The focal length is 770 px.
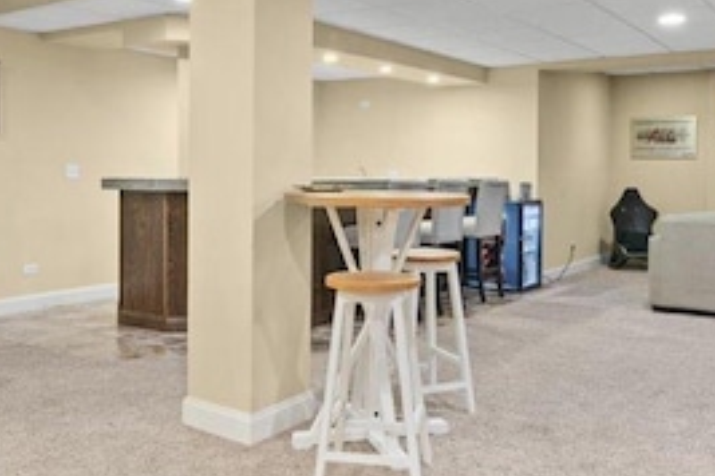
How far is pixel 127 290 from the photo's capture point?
228 inches

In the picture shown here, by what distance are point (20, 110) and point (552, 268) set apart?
581 cm

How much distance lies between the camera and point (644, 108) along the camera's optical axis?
979 centimetres

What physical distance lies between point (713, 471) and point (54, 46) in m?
5.79

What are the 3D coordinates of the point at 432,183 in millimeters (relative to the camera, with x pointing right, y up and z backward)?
(662, 515, -6866)

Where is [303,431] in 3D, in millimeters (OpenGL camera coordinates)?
(-234, -819, -3413)

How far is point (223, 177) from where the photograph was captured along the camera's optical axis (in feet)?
11.1

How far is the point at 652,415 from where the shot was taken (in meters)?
3.74

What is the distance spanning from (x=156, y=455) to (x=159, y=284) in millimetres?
2541

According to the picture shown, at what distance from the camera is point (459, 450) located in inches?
128

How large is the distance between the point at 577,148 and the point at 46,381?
6.93m

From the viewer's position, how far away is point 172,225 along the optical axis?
18.0 feet

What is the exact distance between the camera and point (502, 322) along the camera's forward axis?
6.00 metres

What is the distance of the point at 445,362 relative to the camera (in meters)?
4.65

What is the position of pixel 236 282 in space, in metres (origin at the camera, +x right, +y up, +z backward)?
(-0.52, -0.18, -3.37)

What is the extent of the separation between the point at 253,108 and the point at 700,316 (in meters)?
4.51

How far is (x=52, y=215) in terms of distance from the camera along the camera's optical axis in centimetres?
652
